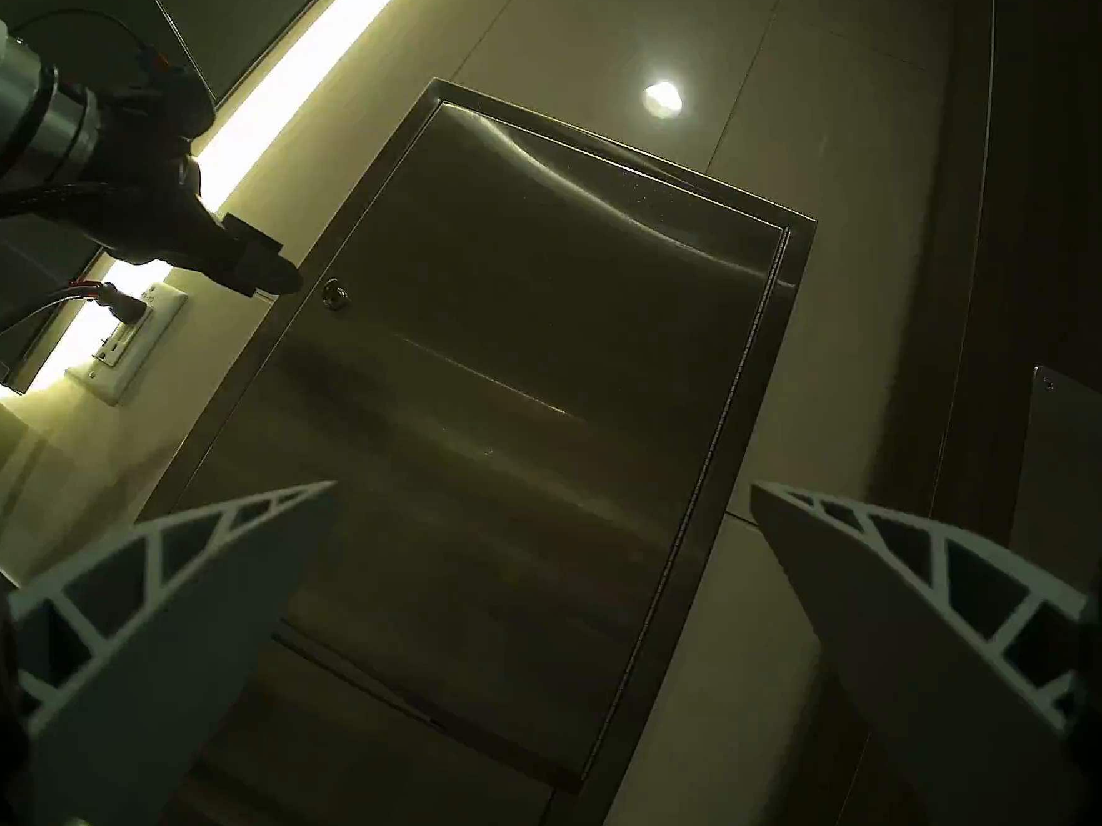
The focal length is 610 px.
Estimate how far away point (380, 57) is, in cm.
68.1
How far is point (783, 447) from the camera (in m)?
0.510
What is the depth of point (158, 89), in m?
0.323
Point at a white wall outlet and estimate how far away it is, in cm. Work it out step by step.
Pixel: (127, 347)
Endpoints: (89, 390), (163, 283)
Size in the image = √((163 − 89)² + (390 − 283)²) = 130 px
True size ≈ 12.0 cm
Distance = focal length × true size ÷ size in the image = 610 × 12.0 ÷ 130 = 56.3 cm
